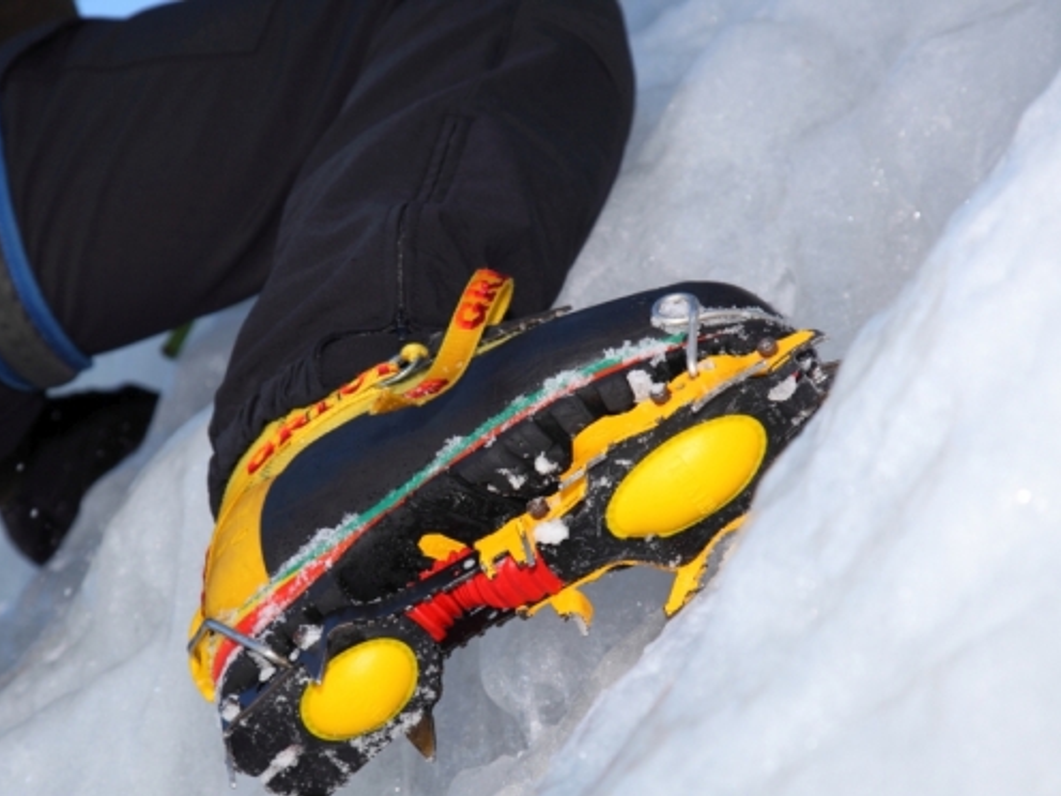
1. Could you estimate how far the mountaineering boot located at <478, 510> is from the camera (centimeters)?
89.6
